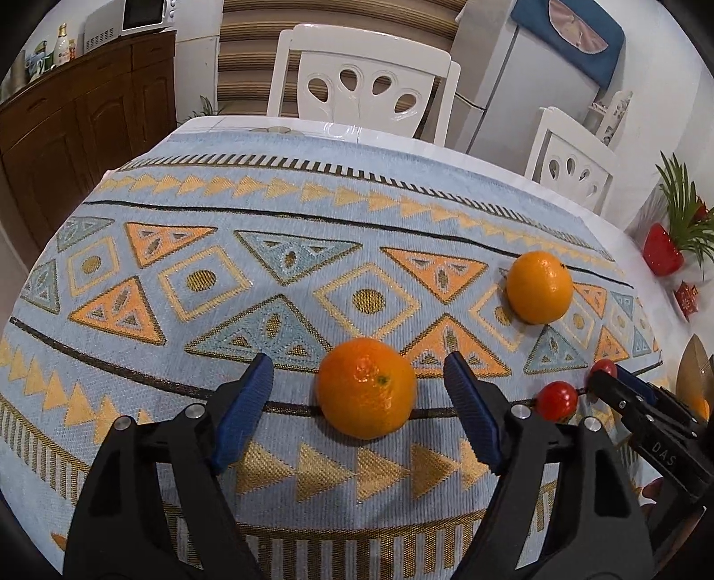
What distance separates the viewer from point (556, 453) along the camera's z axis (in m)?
0.053

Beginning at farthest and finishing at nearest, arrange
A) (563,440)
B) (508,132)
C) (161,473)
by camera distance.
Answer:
(508,132)
(161,473)
(563,440)

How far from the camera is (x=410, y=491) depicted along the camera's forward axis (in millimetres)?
101

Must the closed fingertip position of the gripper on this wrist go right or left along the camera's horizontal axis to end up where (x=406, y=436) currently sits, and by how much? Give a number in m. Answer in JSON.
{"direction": "right", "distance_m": 0.024}

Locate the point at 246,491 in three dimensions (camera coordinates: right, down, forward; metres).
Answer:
(-0.047, 0.088, 0.086)

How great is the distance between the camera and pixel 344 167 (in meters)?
0.247

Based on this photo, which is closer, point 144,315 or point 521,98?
point 144,315

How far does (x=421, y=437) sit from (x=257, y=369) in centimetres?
8.5

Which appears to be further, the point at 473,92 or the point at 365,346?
the point at 473,92

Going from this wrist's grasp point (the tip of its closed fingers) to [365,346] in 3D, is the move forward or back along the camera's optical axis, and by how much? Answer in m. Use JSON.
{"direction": "back", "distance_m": 0.019}

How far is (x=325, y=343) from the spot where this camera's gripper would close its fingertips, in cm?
1.9

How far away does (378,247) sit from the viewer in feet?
0.618

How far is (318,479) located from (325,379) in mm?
48

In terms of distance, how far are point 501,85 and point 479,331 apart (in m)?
1.044

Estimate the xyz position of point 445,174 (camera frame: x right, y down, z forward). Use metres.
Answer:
(0.109, -0.138, 0.309)

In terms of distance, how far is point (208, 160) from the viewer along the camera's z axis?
221 mm

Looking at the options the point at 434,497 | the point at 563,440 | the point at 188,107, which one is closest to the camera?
the point at 563,440

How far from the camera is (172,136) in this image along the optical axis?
0.903ft

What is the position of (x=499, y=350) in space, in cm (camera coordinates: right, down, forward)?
(9.2, 4.2, 15.9)

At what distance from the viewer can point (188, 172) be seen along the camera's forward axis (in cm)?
20.3

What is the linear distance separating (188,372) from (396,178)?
244 mm

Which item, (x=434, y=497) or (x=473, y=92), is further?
(x=473, y=92)

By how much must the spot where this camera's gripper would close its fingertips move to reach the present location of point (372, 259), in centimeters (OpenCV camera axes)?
(1.1, -5.2, 5.0)

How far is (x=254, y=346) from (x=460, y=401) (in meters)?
0.099

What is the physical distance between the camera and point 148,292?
13.1 centimetres

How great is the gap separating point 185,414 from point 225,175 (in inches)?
8.17

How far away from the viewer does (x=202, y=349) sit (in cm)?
12.2
